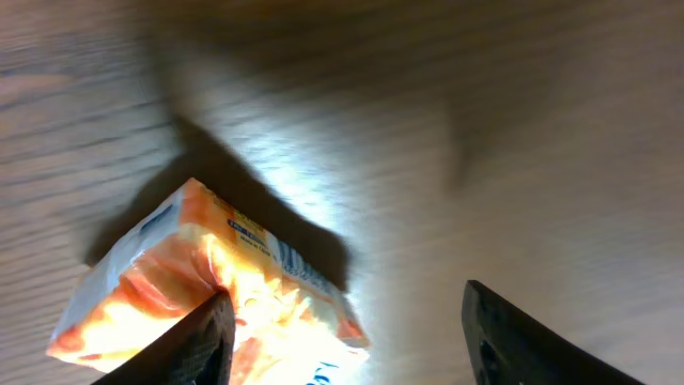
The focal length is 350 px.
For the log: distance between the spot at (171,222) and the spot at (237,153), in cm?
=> 2.6 cm
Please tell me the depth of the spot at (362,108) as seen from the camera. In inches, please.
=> 3.9 in
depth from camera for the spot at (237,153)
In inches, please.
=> 3.9 in
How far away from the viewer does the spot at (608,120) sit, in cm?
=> 11.5 cm
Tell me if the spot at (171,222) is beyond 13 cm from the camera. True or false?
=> false
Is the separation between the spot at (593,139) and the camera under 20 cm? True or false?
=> true
